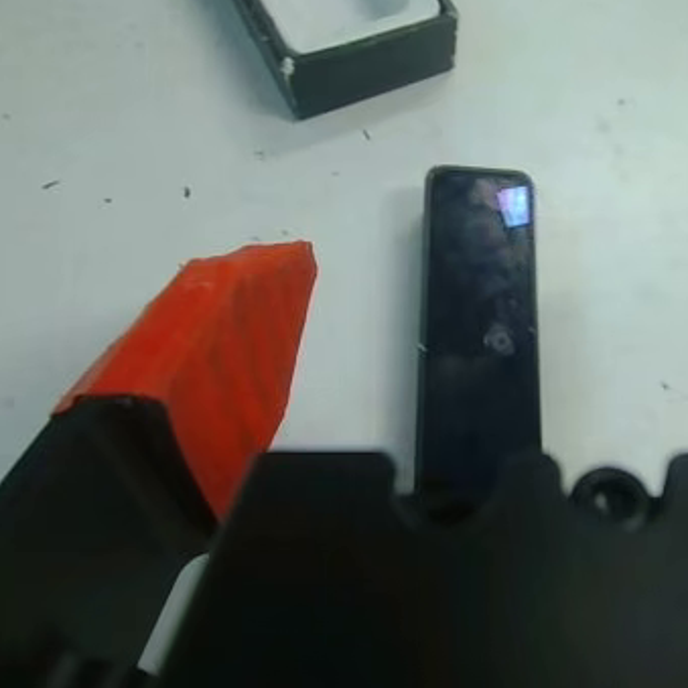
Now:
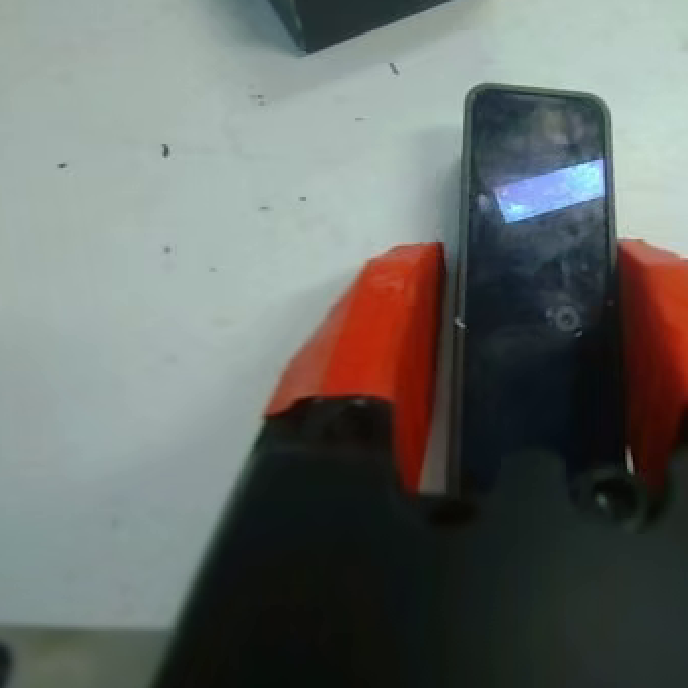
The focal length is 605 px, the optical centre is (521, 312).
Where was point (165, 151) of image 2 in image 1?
[186, 192]
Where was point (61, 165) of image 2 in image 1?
[107, 200]
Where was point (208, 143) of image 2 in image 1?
[219, 187]
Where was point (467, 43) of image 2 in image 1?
[426, 117]
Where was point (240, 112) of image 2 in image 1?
[245, 164]
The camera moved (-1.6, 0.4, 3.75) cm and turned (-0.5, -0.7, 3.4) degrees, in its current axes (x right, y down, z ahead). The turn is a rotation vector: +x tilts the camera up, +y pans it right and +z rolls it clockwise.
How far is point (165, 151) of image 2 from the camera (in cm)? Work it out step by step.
Same point in image 1: (186, 192)
Lens distortion: small
With the camera's turn undone = (186, 192) rotated by (0.5, 0.7, -3.4) degrees = (188, 207)
Disparity in y = 207 - 151 = 56 px
Pixels from centre = 207 - 312 = -105 px
Depth = (focal length × move down - pixels from centre × move ahead) / disparity = (605 × 0.4 - (-105) × 3.75) / 56 = (242 - (-393.75)) / 56 = 635.75 / 56 = 11.4 cm
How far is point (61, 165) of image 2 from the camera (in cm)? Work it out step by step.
Same point in image 1: (107, 200)
Lens distortion: small
With the camera's turn undone = (107, 200) rotated by (0.5, 0.7, -3.4) degrees = (111, 220)
Disparity in y = 220 - 165 = 55 px
Pixels from centre = 220 - 312 = -92 px
Depth = (focal length × move down - pixels from centre × move ahead) / disparity = (605 × 0.4 - (-92) × 3.75) / 55 = (242 - (-345)) / 55 = 587 / 55 = 10.7 cm
